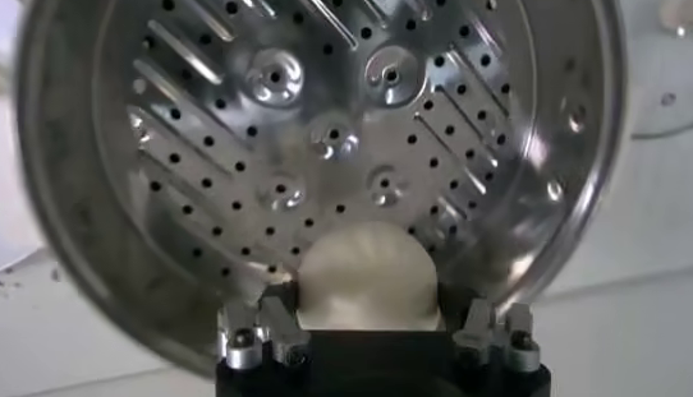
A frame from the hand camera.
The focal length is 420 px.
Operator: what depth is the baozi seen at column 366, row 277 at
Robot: Its depth is about 23 centimetres.
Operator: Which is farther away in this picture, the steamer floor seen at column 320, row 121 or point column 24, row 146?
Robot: I think the steamer floor seen at column 320, row 121.
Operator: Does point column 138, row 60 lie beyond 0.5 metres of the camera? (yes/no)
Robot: No.
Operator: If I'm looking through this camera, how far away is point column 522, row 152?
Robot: 30 centimetres from the camera.
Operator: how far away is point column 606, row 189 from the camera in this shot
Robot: I'd estimate 24 centimetres.
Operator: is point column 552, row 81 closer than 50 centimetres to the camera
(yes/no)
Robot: Yes.
